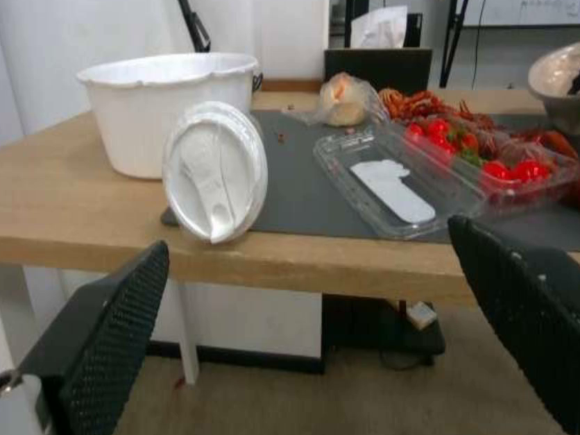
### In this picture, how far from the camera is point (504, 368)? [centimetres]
120.8 centimetres

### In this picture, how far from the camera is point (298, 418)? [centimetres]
106.6 centimetres

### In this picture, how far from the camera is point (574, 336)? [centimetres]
7.0 centimetres

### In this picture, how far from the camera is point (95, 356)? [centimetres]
7.5 centimetres

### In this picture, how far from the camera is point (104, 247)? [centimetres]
29.9 centimetres

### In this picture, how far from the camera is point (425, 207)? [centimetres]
32.6 centimetres

